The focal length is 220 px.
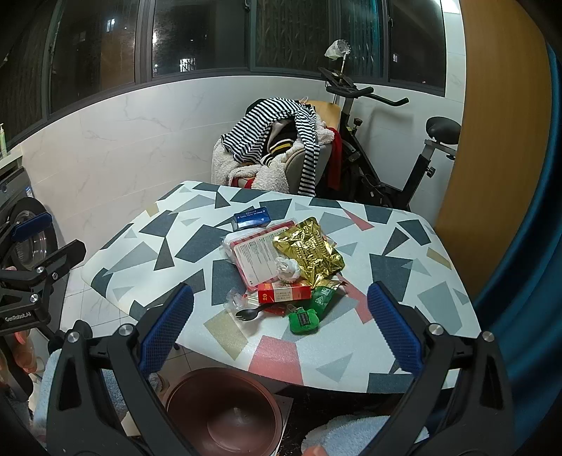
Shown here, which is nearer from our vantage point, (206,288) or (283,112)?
(206,288)

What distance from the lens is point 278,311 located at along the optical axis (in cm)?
35.4

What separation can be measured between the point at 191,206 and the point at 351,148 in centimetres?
98.2

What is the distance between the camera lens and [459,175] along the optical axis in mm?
479

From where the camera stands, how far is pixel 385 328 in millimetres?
86

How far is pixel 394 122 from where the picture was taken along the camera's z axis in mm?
1154

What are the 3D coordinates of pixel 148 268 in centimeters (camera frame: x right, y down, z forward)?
(-31.4, 10.4, 43.6)

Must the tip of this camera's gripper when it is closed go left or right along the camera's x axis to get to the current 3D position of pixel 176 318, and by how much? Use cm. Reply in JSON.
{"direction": "left", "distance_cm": 5.1}

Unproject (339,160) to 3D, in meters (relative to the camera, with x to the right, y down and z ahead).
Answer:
(0.304, -0.338, 1.072)

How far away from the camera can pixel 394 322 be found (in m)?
0.078

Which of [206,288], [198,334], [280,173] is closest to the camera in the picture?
[198,334]

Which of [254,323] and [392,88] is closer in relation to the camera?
[254,323]

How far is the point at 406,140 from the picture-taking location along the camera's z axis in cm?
112.1

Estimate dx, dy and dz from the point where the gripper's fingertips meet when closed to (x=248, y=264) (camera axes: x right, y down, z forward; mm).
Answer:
(-64, 40, 277)

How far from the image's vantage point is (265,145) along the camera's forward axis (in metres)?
1.010

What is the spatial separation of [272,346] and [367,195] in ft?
3.545

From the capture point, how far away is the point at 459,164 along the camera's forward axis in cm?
47.0

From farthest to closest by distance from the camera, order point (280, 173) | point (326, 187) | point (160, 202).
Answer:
point (326, 187) > point (280, 173) > point (160, 202)

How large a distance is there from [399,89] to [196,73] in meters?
1.286

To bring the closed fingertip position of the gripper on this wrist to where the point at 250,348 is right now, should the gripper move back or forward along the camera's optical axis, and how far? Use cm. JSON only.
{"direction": "forward", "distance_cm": 17.2}

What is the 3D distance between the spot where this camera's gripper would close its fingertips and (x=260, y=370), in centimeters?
23.9

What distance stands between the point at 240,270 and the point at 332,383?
0.853ft

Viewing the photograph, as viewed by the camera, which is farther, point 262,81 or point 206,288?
point 262,81

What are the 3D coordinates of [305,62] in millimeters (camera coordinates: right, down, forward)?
(202, -1374, 1438)

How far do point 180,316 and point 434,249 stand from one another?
63.0cm

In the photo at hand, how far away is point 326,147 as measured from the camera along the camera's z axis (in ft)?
3.201

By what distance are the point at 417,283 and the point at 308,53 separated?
6.168ft
